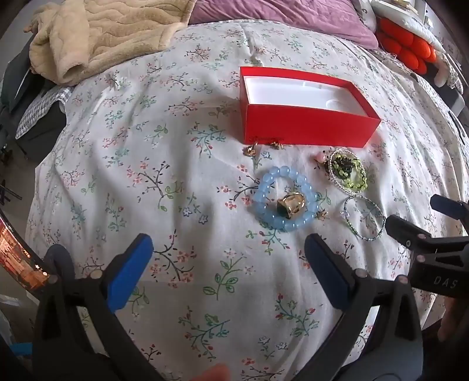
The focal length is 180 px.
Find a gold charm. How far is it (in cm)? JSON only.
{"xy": [292, 204], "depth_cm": 16.4}
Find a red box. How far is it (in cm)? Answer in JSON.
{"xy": [267, 122], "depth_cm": 17.6}
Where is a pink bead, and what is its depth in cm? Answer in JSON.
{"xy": [319, 158], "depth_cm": 19.3}
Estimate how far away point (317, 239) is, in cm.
9.2
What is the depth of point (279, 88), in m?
0.203
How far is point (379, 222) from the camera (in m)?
0.150
